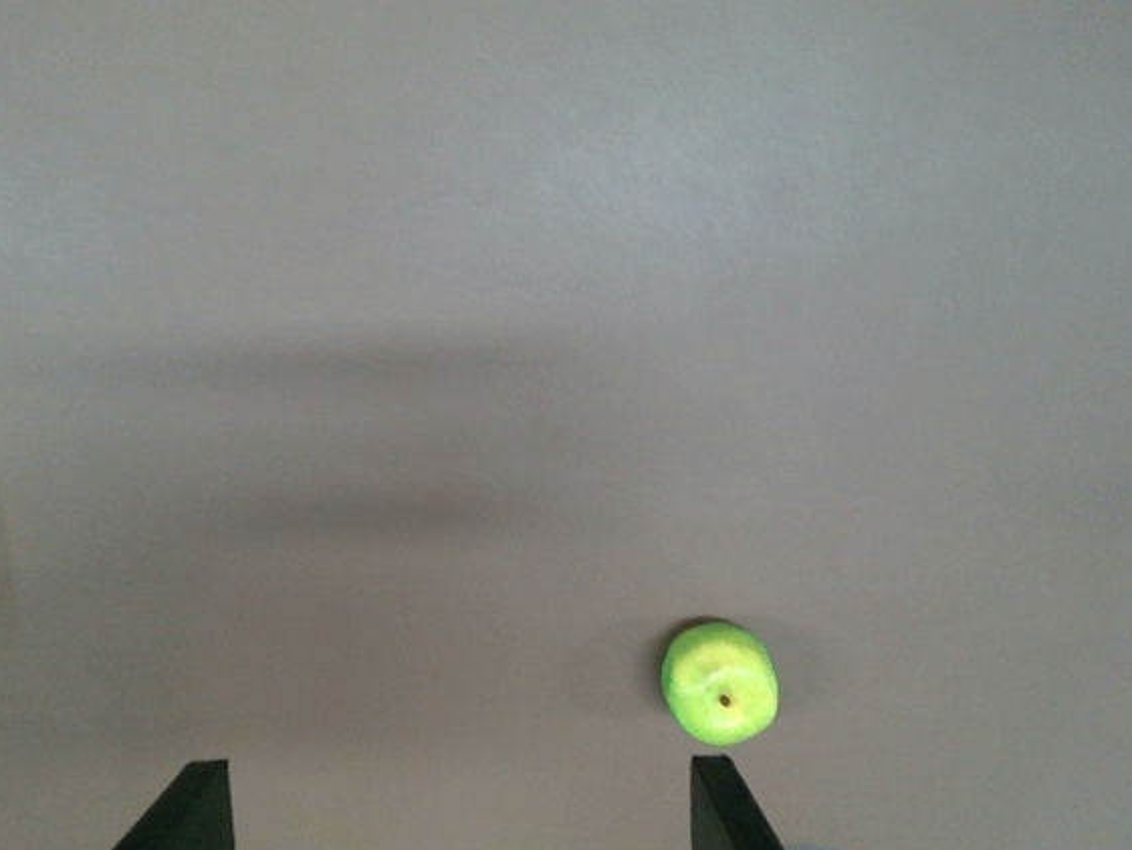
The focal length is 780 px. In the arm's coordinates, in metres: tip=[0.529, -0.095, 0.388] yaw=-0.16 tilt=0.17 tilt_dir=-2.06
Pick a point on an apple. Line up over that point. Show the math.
Apple: pixel (717, 671)
Spot straight below the gripper: (522, 420)
Gap right in the picture ≈ 0.133 m
Gap up in the picture ≈ -0.161 m
Picture right, in the arm's axes = (cos(yaw), sin(yaw)) = (cos(-0.16), sin(-0.16)) = (0.987, -0.159)
Picture up, in the arm's axes = (-sin(yaw), cos(yaw)) = (0.159, 0.987)
Move = gap right × picture right + gap up × picture up = 0.133 × (0.987, -0.159) + (-0.161) × (0.159, 0.987) = (0.106, -0.180) m
Target = tip + move = (0.529, -0.095) + (0.106, -0.180) = (0.635, -0.275) m
Length of the move = √(0.106² + (-0.180)²) = 0.209 m
Already lined up (within 0.02 m)? 0.209 ≥ 0.02, so no
